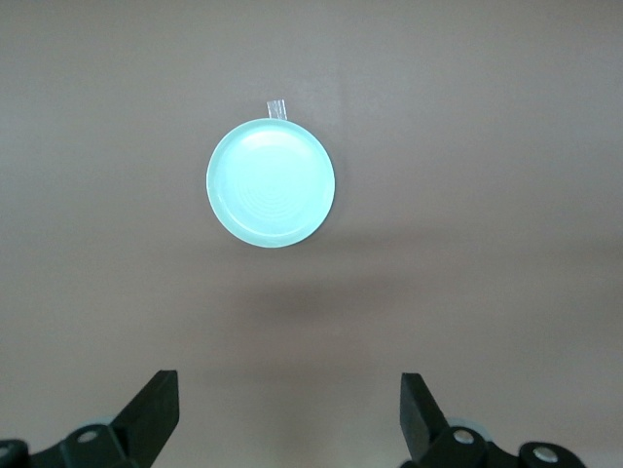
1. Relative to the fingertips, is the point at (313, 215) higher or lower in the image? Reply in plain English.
The point at (313, 215) is higher in the image.
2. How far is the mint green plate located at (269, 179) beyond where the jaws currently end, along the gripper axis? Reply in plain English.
Estimated 39.7 cm.
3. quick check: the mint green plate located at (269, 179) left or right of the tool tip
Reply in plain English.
That's left.
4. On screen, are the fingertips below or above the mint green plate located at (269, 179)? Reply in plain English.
The fingertips appear below the mint green plate located at (269, 179) in the picture.
